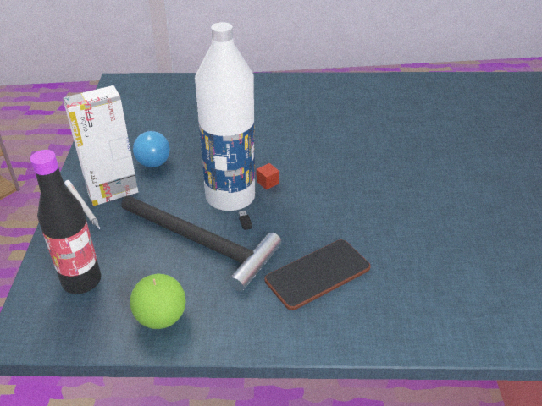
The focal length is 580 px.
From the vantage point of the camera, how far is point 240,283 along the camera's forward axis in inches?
33.19

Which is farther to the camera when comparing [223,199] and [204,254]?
[223,199]

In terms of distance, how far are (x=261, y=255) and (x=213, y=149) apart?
0.184 meters

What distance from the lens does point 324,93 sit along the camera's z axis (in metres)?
1.281

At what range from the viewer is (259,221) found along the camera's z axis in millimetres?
972

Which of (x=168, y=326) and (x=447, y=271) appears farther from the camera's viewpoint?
(x=447, y=271)

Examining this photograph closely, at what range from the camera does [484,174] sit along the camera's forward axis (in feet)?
3.510

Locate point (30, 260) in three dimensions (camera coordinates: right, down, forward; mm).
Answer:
(-377, 91, 899)

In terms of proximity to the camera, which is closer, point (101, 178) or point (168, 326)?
point (168, 326)

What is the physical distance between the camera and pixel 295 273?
0.875 meters

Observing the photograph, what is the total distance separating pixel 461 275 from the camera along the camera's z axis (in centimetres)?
88.7

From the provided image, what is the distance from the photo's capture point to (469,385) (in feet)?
5.875

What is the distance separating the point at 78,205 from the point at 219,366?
288 millimetres

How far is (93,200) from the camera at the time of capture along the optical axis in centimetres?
98.8

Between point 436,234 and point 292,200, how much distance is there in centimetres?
24.5

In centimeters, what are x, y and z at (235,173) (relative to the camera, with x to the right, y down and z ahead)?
(-5.8, -4.7, 94.0)

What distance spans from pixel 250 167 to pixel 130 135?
0.327 metres

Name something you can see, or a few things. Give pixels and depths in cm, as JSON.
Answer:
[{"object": "bottle", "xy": [64, 227], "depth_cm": 76.5}, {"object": "cube", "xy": [268, 176], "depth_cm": 101.5}, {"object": "pen", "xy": [85, 205], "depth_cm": 98.2}, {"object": "USB stick", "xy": [245, 220], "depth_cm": 96.3}]
